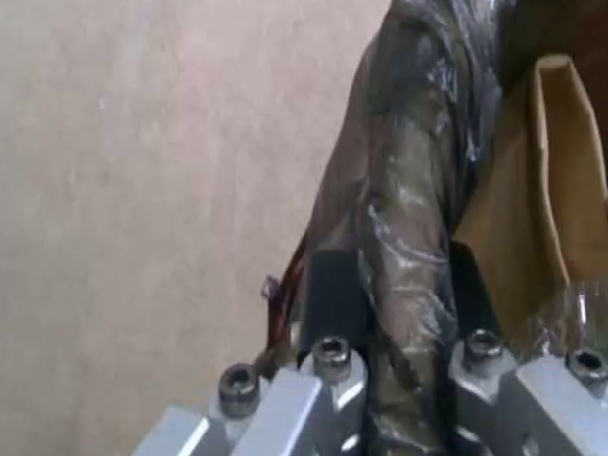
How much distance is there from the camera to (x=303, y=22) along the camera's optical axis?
0.802 metres

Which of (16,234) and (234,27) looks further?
(234,27)

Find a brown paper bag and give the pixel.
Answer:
[546,177]

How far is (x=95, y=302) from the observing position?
55.7 cm

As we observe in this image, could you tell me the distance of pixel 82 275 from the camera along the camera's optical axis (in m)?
0.572

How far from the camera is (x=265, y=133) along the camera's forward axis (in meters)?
0.687

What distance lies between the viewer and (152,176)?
0.642 m

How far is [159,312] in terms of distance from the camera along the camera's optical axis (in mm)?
555

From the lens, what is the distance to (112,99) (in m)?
0.701

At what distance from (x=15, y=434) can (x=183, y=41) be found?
0.477m

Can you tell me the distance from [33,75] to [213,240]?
13.88 inches

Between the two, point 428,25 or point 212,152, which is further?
point 212,152

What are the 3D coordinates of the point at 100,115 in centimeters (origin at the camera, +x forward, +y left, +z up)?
(68.6, 28.5, 11.8)

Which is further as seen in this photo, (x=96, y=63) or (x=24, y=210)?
(x=96, y=63)

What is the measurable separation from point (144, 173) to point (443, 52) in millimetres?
566

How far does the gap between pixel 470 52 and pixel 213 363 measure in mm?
443

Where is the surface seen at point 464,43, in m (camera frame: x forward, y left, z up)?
(0.138, -0.048, 0.041)

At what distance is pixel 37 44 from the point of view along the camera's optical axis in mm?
747
